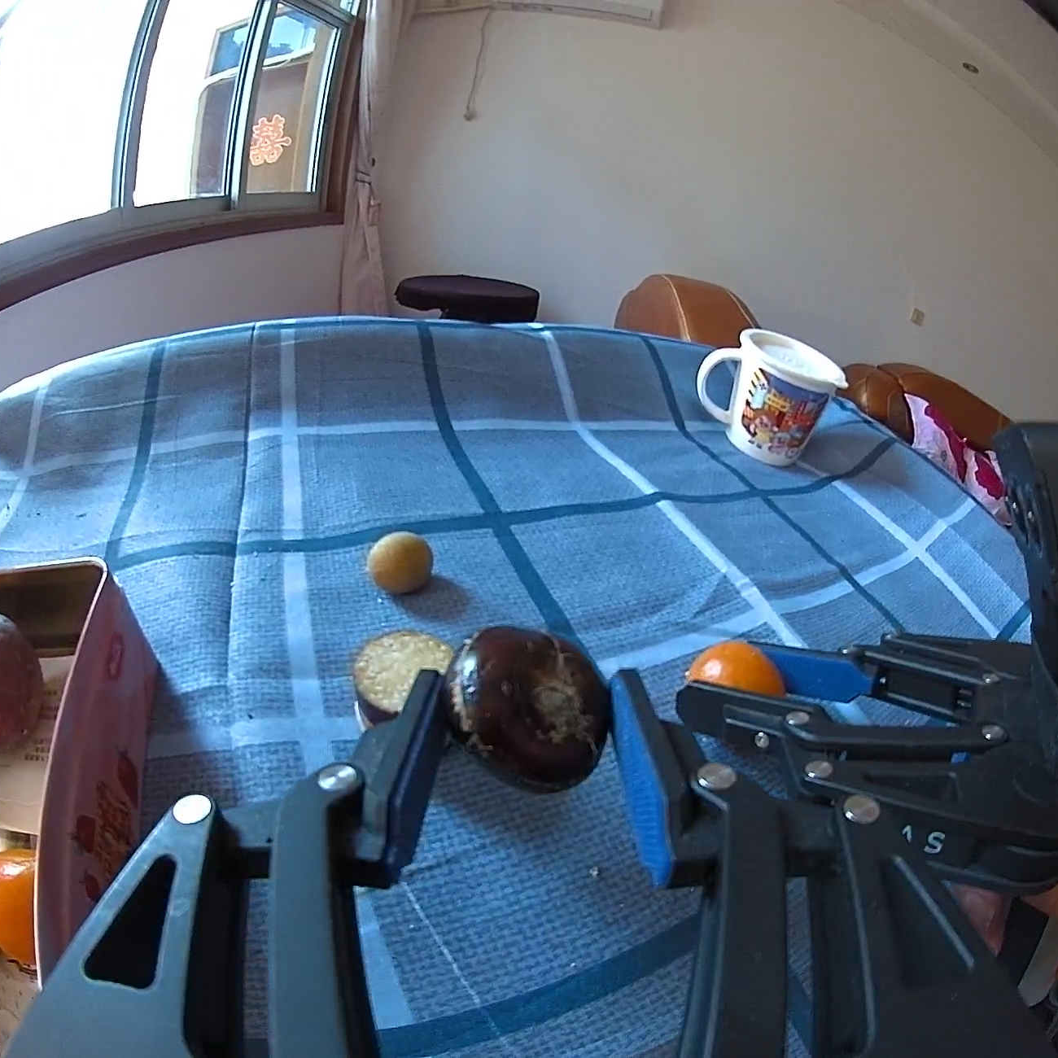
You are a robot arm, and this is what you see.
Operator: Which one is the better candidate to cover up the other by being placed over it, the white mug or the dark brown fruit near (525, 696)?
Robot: the white mug
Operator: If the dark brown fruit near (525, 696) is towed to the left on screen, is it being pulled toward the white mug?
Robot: no
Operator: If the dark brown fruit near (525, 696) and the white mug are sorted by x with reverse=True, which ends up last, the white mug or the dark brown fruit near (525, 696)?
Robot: the dark brown fruit
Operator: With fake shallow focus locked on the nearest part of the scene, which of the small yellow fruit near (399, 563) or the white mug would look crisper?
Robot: the small yellow fruit
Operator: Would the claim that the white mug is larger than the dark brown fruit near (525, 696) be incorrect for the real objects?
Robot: no
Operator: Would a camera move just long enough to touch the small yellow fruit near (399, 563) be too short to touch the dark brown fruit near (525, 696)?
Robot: no
